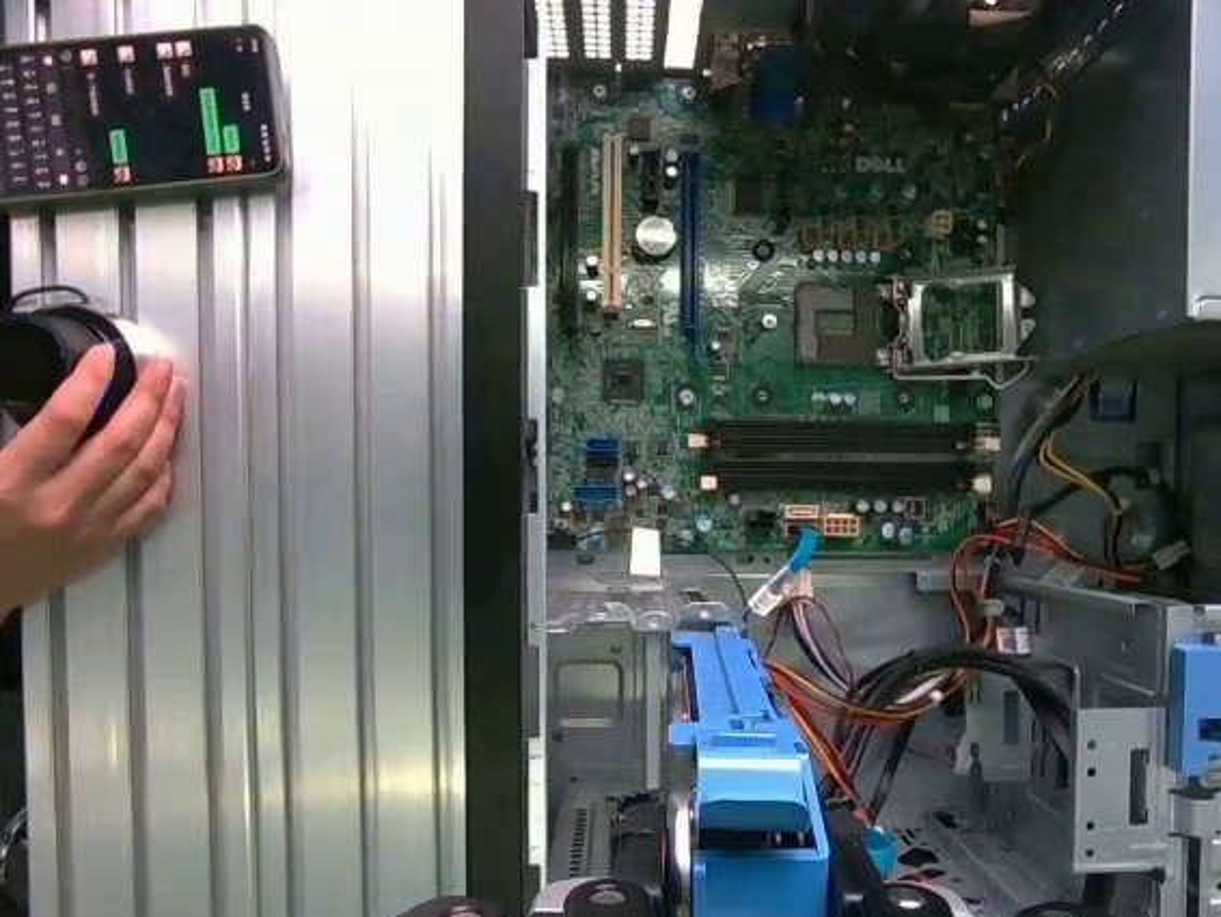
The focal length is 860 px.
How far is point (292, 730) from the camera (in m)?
0.452
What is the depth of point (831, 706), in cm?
39.1
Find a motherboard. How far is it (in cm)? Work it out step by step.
Pixel: (775, 275)
Endpoints: (776, 544), (783, 104)
Size in pixels = √((783 − 776)² + (544 − 104)²) = 440 px
Actual size ≈ 22.6 cm
Distance = focal length × actual size ÷ size in pixels = 860 × 22.6 ÷ 440 = 44.2 cm
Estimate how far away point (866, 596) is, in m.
0.460
